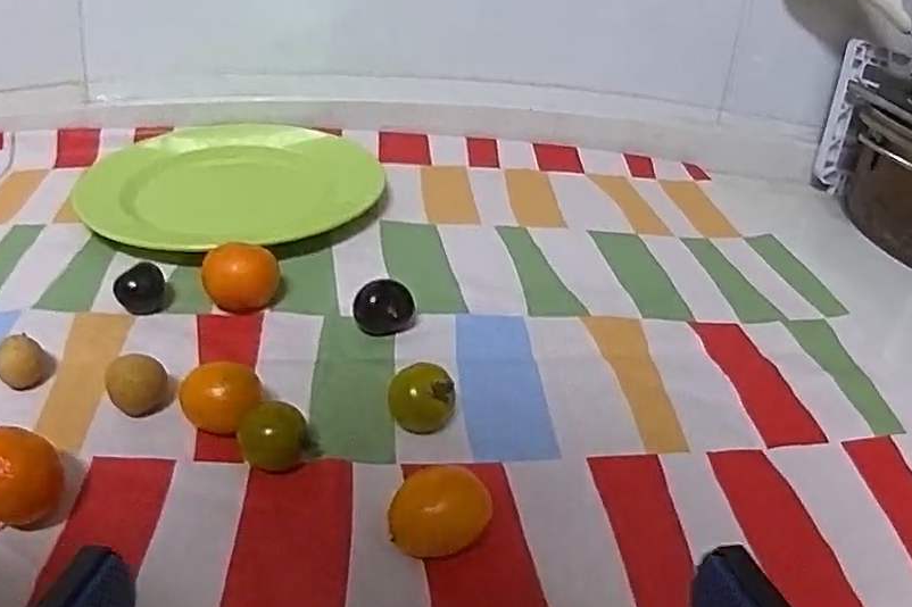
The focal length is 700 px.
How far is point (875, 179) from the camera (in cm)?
52.6
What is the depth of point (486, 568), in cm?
24.3
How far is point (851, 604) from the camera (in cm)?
22.9
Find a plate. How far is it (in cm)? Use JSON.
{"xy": [234, 181], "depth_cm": 49.7}
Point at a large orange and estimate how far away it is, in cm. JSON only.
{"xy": [14, 468], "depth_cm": 22.3}
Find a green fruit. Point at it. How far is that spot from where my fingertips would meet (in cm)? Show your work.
Where the fingertips would meet: pixel (419, 537), depth ≈ 12.9 cm
Green fruit: pixel (424, 387), depth ≈ 29.1 cm
Ahead = object depth − fingertip depth = 29.1 − 12.9 = 16.2 cm
Right of the fingertips ≈ 0.3 cm
Down from the fingertips ≈ -1.9 cm
Distance = √(ahead² + right² + down²) = √(16.2² + 0.3² + (-1.9)²) = 16.3 cm
